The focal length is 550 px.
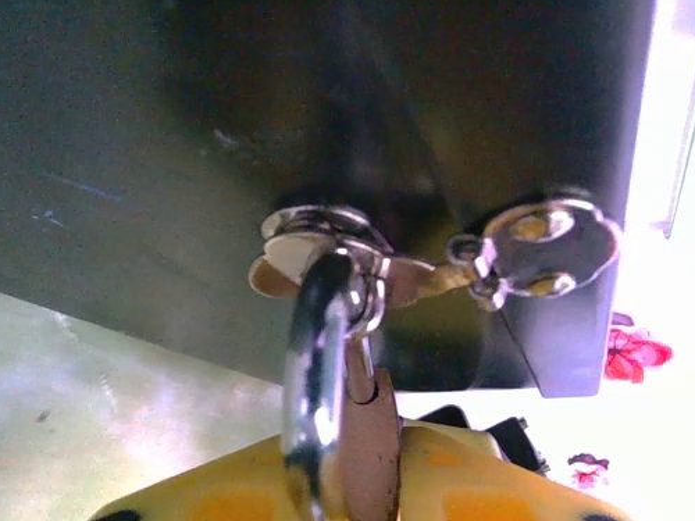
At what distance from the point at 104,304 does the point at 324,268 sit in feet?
0.18

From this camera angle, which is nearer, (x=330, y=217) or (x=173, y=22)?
(x=173, y=22)

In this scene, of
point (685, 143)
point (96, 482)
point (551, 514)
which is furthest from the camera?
point (685, 143)

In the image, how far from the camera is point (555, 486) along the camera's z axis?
0.229 ft

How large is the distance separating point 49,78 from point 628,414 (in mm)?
683

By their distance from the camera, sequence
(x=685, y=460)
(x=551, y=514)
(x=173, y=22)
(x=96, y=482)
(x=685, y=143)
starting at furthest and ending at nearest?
(x=685, y=460), (x=685, y=143), (x=96, y=482), (x=551, y=514), (x=173, y=22)

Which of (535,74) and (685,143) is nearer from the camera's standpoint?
(535,74)

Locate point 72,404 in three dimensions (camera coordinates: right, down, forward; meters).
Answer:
(-0.052, 0.027, 0.104)

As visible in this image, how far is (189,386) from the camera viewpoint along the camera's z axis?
0.445 ft

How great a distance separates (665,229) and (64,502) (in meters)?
0.46

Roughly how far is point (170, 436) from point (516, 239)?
0.10 m

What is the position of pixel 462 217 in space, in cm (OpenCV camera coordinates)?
(1.4, -0.5, 6.5)

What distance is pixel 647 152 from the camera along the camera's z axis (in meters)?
0.37

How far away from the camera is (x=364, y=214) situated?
0.215 feet

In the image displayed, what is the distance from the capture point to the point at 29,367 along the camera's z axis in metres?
0.10

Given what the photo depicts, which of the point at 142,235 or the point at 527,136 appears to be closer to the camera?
the point at 527,136

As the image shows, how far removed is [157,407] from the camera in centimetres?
12.5

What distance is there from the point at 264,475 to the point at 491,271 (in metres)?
0.04

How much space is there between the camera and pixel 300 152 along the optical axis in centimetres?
5.8

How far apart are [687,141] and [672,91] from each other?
0.04m

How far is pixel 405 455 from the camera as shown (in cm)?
8.0

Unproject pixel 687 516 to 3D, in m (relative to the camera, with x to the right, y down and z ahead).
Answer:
(0.350, 0.264, 0.558)

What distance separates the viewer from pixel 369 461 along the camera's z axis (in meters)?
0.08
